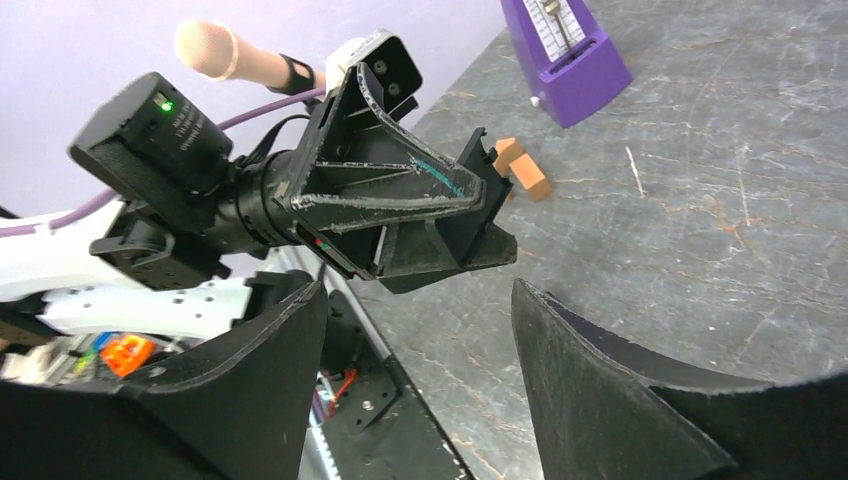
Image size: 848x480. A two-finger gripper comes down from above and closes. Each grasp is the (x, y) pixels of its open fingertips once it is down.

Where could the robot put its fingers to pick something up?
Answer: [[516, 192], [550, 169]]

